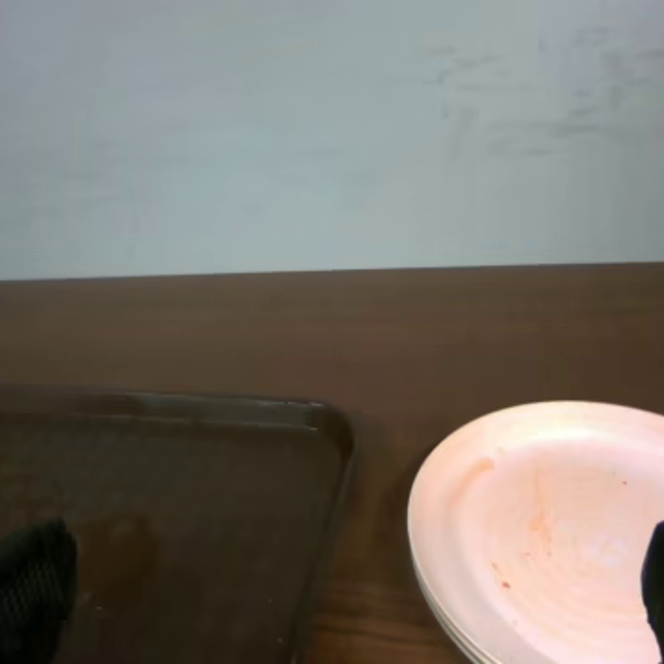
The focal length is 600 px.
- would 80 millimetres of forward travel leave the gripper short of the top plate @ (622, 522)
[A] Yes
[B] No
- [A] Yes
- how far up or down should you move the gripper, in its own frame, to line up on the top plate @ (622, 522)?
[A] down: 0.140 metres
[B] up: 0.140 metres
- [A] down: 0.140 metres
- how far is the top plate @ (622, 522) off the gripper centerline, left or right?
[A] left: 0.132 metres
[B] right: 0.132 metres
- [B] right: 0.132 metres
